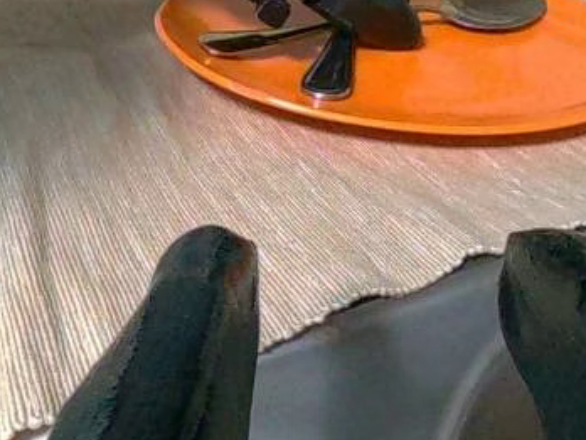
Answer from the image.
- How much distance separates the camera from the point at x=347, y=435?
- About 6.3 inches from the camera.
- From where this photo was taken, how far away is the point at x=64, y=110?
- Its depth is about 10.3 inches.
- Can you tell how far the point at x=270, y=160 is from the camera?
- That's 9.6 inches.
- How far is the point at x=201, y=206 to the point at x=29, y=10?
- It's about 6.8 inches.
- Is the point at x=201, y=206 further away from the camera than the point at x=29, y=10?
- No.
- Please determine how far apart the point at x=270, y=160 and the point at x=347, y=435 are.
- ~4.4 inches
